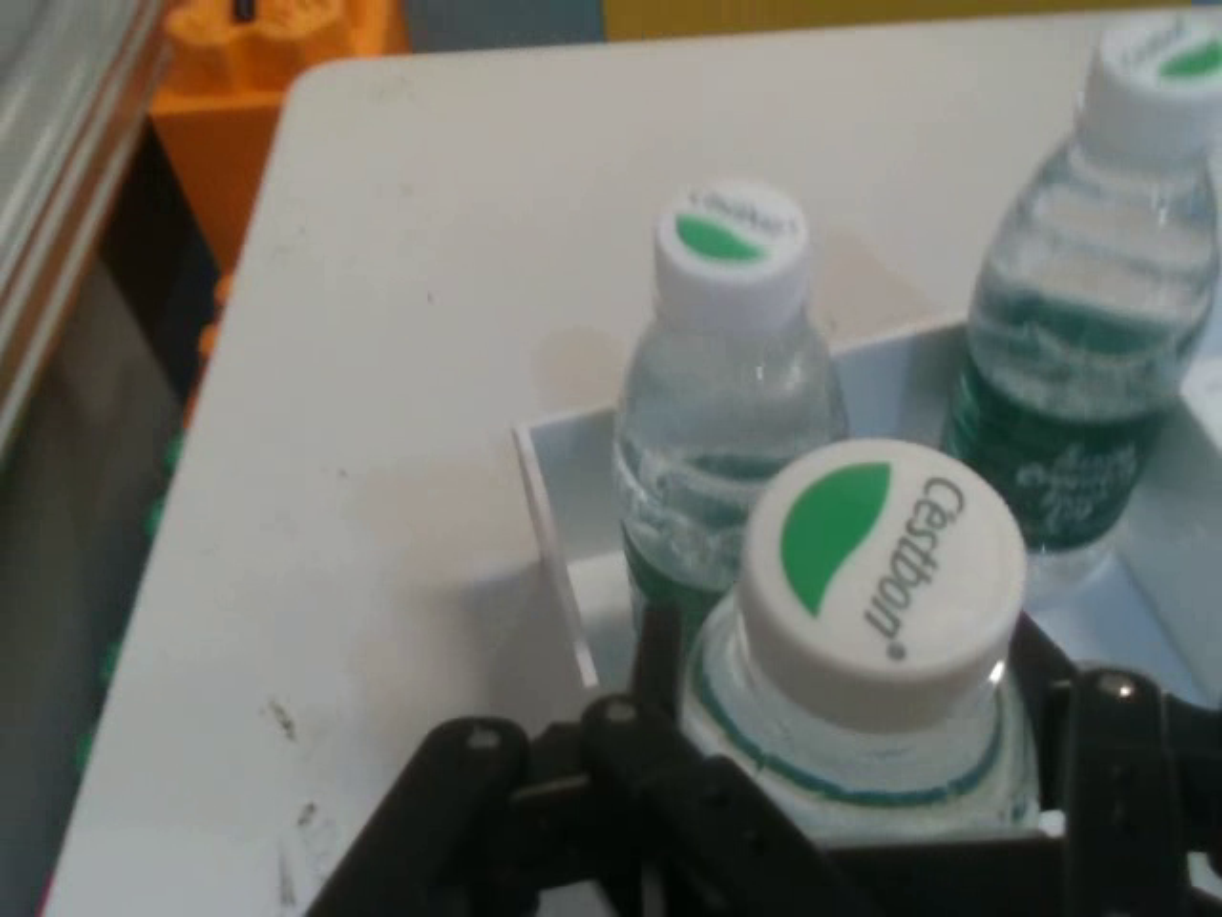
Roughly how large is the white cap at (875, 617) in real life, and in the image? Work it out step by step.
True span ≈ 3.8 cm
Edge pixels: (857, 728), (904, 444)
Span in the image = √((904 − 857)² + (728 − 444)²) = 288 px
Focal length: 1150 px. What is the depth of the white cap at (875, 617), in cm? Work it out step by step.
Distance from the camera = focal length × true span ÷ span in the image = 1150 × 3.8 ÷ 288 = 15.2 cm
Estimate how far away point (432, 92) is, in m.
0.607
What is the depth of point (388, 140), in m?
0.584
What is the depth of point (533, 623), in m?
0.401
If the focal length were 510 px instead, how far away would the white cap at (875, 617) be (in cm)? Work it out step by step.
Distance from the camera = focal length × true span ÷ span in the image = 510 × 3.8 ÷ 288 = 6.7 cm
